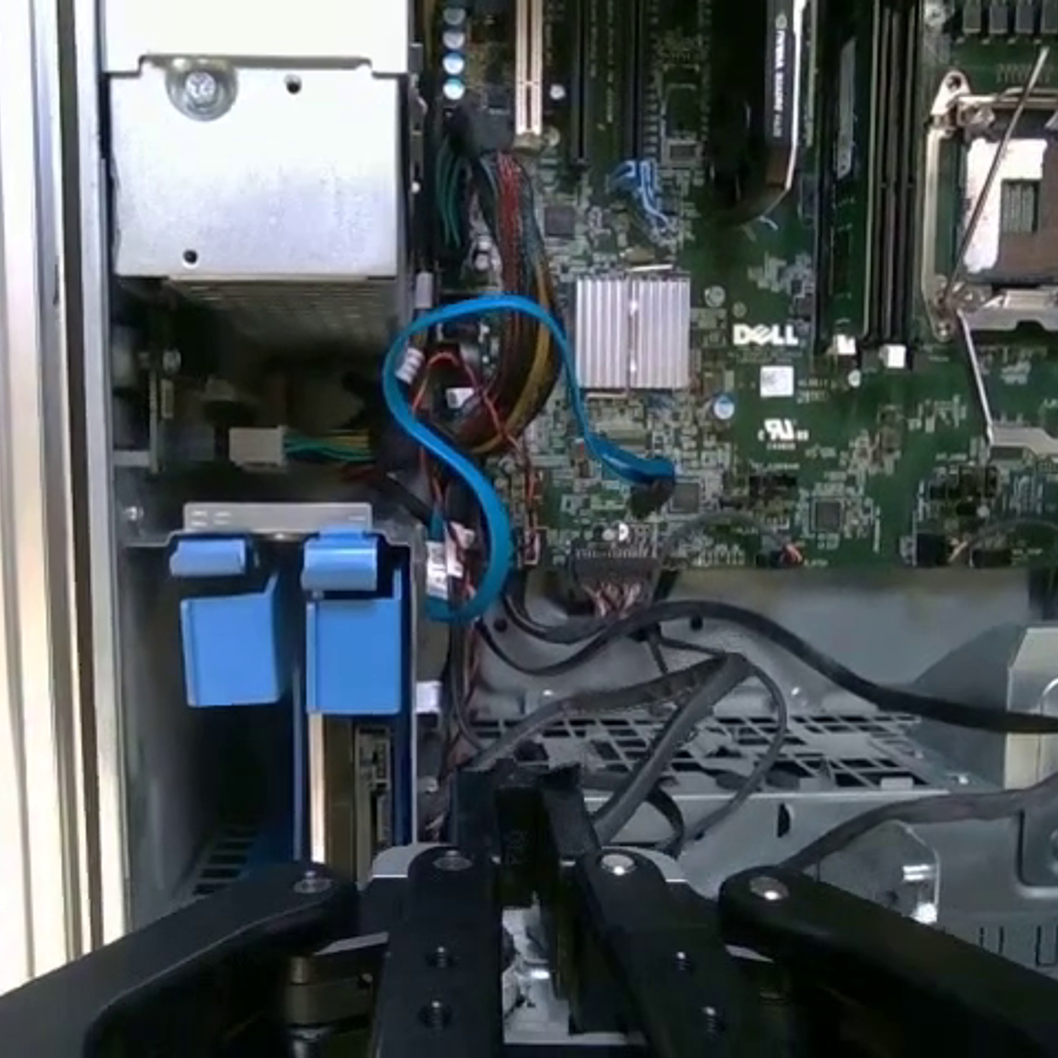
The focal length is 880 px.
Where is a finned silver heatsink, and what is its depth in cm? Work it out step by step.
Pixel: (631, 314)
Endpoints: (635, 274), (635, 389)
Span in the image = 389 - 274 = 115 px
Real span ≈ 4.4 cm
Depth = focal length · real span / span in the image = 880 · 4.4 / 115 = 33.7 cm
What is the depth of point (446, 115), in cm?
30.6
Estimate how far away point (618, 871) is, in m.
0.105
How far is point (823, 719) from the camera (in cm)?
35.4
